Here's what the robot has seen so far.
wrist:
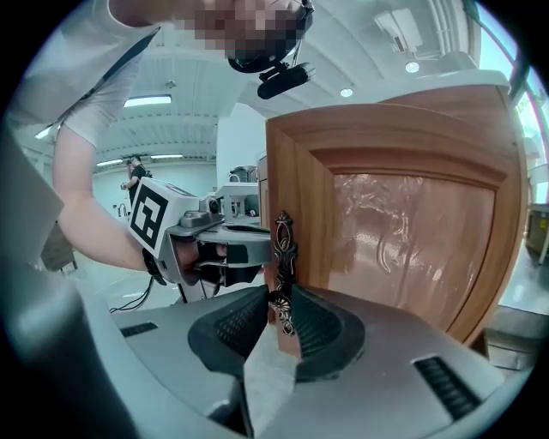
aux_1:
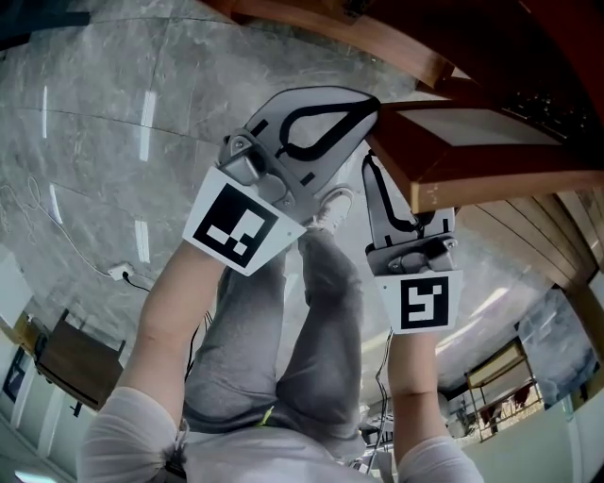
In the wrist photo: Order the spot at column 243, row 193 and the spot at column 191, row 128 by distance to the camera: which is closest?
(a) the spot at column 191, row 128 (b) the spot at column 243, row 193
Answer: (b)
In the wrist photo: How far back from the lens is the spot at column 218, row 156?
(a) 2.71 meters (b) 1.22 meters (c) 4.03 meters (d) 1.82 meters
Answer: (a)
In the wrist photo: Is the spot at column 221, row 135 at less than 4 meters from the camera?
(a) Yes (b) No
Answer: (a)
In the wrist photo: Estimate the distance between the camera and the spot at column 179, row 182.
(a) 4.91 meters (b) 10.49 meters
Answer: (a)
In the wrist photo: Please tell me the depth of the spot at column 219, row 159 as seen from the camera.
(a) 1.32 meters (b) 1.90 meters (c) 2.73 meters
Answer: (c)
